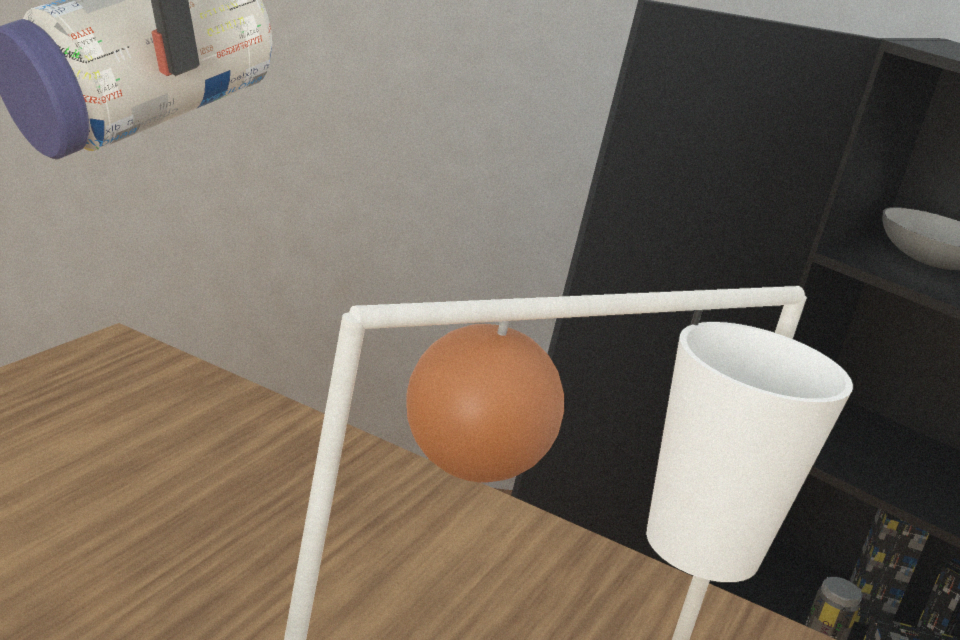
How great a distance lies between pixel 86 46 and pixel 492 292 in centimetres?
210.6

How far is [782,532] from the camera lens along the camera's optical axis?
7.258 ft

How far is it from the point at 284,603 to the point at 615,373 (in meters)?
0.951

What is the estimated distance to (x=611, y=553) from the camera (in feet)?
3.068

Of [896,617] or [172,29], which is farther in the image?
[896,617]

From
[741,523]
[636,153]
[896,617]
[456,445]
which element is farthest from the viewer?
[896,617]

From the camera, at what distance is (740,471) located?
50.1 cm

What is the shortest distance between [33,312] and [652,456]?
143.7 centimetres

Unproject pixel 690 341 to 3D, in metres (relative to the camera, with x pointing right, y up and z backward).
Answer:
(0.096, -0.010, -0.534)

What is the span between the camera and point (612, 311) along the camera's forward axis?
19.70 inches

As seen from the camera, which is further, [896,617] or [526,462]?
[896,617]

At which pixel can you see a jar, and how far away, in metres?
(113, 68), 0.537 metres

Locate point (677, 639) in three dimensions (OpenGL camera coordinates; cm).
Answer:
(10.9, -17.7, -64.7)

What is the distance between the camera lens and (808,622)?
1.919 m

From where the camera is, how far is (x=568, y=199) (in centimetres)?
255.8

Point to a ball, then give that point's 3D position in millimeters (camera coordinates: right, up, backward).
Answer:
[485, 403], at (2, -33, -458)

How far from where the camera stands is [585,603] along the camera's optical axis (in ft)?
2.838

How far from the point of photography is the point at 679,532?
52.6 centimetres

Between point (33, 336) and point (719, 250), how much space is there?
1575mm
